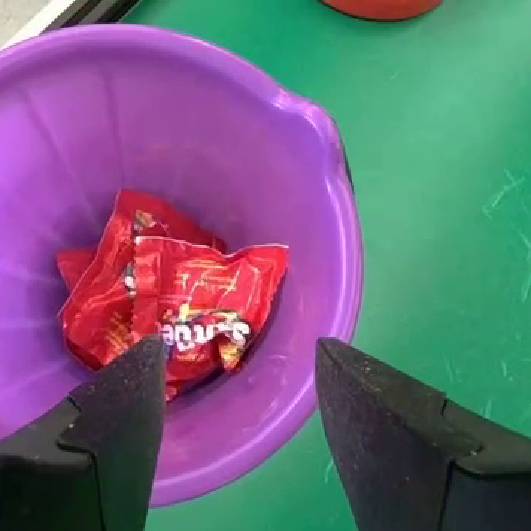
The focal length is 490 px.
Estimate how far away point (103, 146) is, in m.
0.230
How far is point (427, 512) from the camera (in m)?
0.064
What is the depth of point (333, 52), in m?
0.332
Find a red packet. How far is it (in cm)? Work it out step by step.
Position in the image: (205, 290)
Opposite edges: (208, 374), (211, 247)
Size in the image = √((211 − 208)² + (374 − 247)²) = 127 px
Real size ≈ 6.0 cm
Depth = focal length × real size / size in the image = 490 × 6.0 / 127 = 23.1 cm
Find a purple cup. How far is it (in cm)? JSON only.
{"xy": [106, 109], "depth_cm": 20.6}
